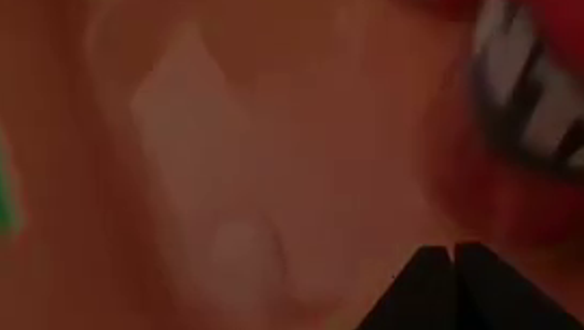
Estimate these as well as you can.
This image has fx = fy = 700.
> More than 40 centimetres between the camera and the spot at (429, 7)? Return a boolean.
False
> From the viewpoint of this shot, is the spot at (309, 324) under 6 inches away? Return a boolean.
False
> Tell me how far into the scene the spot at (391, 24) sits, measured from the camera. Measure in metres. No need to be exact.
0.24
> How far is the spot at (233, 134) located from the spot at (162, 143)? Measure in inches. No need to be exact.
1
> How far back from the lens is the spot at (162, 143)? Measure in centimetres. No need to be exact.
23
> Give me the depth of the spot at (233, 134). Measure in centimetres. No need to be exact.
23
